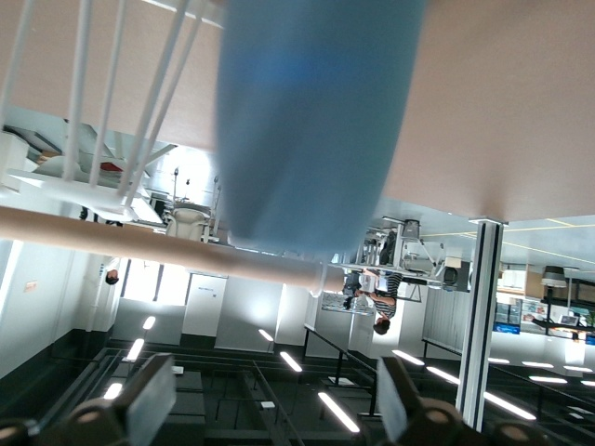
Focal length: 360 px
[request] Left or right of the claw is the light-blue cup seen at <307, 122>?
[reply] Should be right.
